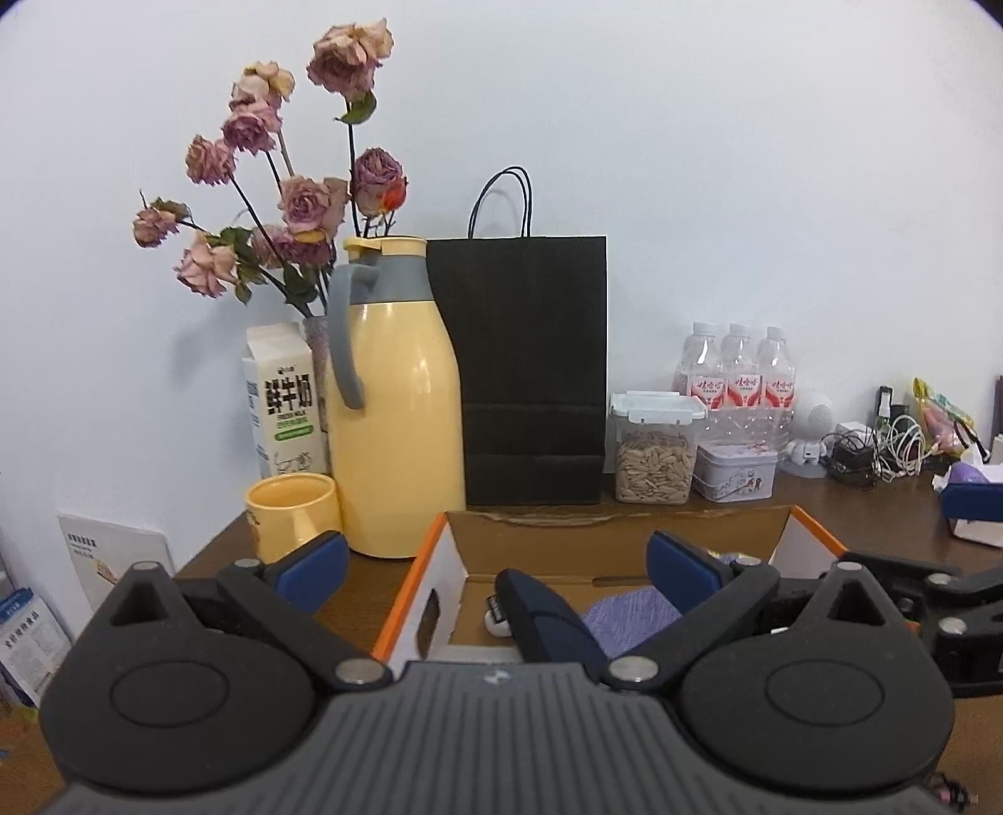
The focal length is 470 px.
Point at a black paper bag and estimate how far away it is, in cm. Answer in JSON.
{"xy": [520, 304], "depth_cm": 53.9}
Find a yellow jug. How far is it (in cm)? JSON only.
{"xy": [395, 431], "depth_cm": 42.2}
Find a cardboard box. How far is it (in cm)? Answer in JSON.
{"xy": [590, 558], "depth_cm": 39.7}
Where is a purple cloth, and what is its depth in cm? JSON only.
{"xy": [621, 620], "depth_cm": 32.0}
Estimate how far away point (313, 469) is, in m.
0.539
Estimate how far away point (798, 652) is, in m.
0.055
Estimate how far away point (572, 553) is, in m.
0.397
